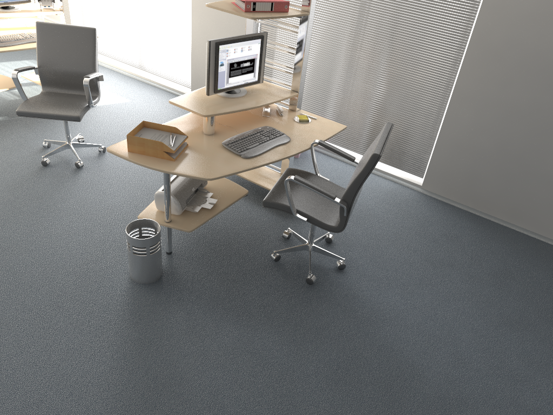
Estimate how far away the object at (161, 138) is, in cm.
299.8
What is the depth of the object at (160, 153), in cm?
303.0
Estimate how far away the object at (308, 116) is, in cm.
369.7
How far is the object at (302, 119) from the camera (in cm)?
363.2
